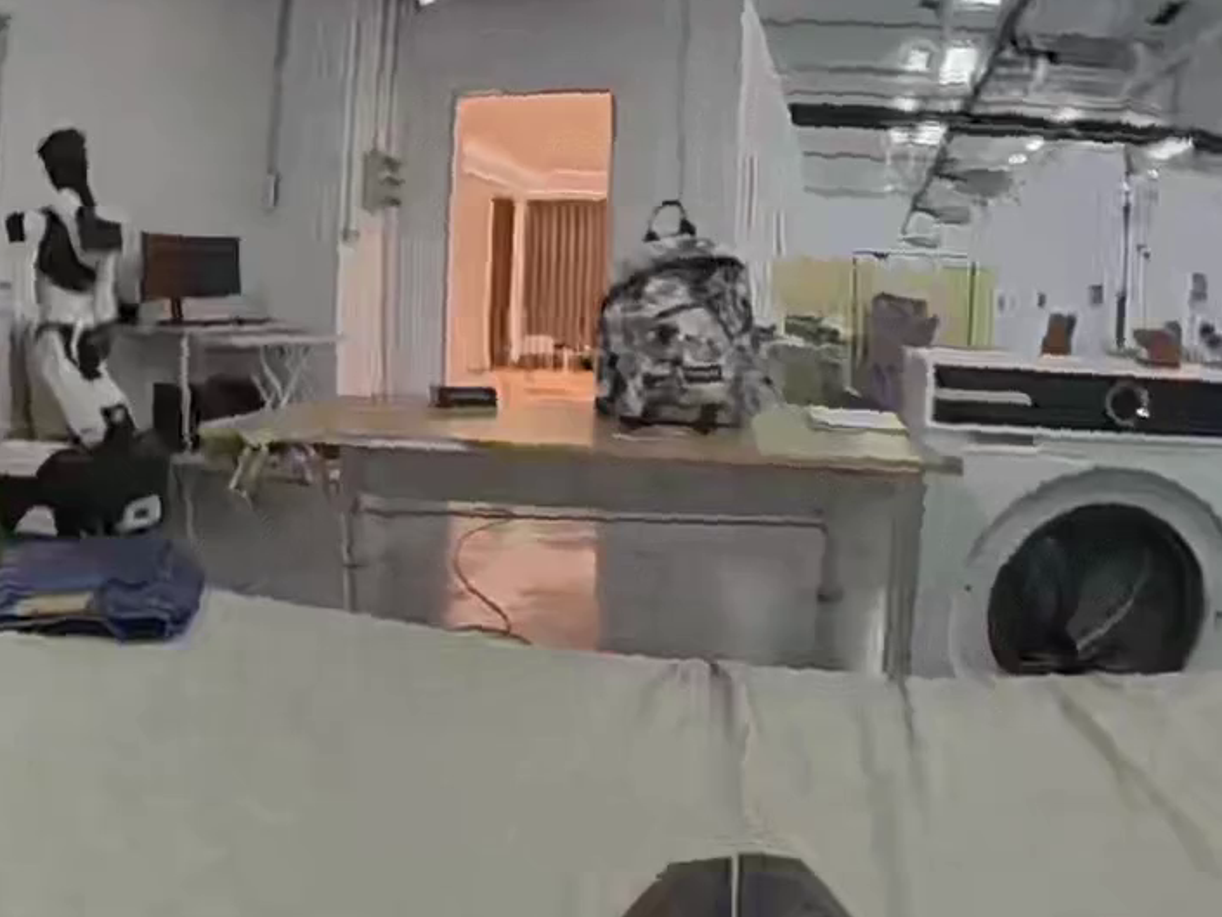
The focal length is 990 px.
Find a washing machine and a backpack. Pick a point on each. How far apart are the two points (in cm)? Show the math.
Washing machine: at (1105, 526), depth ≈ 146.0 cm
Backpack: at (676, 312), depth ≈ 142.2 cm
Offset across the image ≈ 73.5 cm
Depth offset = 146.0 - 142.2 = 3.8 cm
Distance = √(offset across the image² + depth offset²) = √(73.5² + 3.8²) = 73.6 cm
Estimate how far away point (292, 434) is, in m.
1.235
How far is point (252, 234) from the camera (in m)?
5.842
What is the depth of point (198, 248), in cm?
507.9
